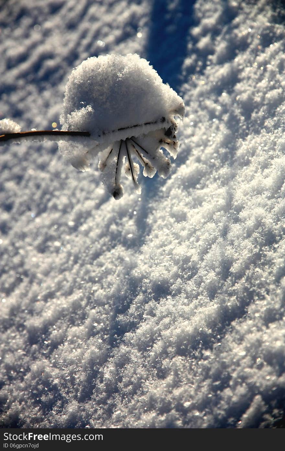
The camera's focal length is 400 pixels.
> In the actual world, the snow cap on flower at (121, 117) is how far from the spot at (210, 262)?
approximately 3.4 inches
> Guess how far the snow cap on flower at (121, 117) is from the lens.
approximately 6.6 inches
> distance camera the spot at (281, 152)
approximately 8.3 inches
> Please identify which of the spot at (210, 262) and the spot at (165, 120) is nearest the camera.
the spot at (165, 120)
